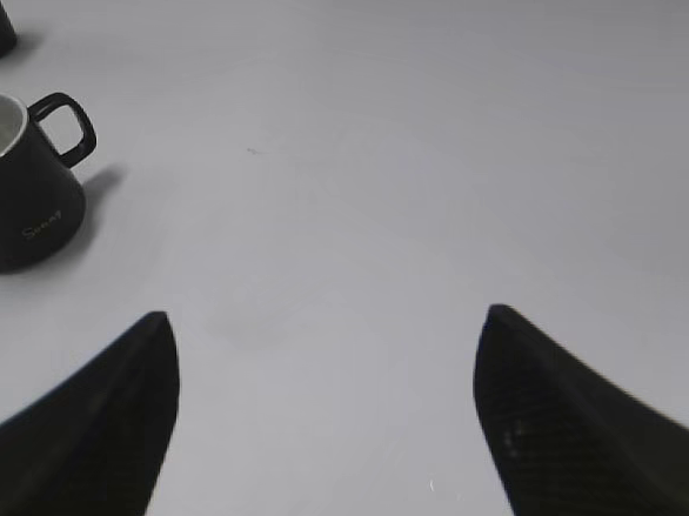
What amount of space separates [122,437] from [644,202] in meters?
0.417

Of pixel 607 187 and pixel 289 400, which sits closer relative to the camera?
pixel 289 400

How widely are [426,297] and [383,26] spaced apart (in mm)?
312

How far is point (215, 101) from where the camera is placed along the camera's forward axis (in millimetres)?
494

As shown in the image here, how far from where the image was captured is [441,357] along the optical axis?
0.351 meters

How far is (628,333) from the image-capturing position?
35.9 cm

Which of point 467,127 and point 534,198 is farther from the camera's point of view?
point 467,127

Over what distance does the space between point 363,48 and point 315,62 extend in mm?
49

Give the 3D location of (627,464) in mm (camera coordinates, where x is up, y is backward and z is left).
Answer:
(-24, -70, -33)

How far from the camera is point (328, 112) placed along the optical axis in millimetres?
483

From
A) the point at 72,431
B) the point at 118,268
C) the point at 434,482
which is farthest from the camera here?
the point at 118,268

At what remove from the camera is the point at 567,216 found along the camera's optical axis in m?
0.413

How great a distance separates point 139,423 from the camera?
0.325 feet

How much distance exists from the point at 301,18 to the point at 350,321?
0.348 metres

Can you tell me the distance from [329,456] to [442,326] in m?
0.105

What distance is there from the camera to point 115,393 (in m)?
0.089

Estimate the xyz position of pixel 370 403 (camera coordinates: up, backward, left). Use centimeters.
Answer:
(-8.3, -33.5, -1.5)

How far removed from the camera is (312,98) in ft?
1.624

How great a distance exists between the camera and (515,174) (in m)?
0.438

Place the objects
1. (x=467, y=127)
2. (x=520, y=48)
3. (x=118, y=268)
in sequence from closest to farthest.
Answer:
(x=118, y=268), (x=467, y=127), (x=520, y=48)

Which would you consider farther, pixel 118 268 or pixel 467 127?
pixel 467 127

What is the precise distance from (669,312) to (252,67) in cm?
38.6

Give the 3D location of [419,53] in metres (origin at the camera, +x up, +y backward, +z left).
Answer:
(0.190, -0.531, -0.069)
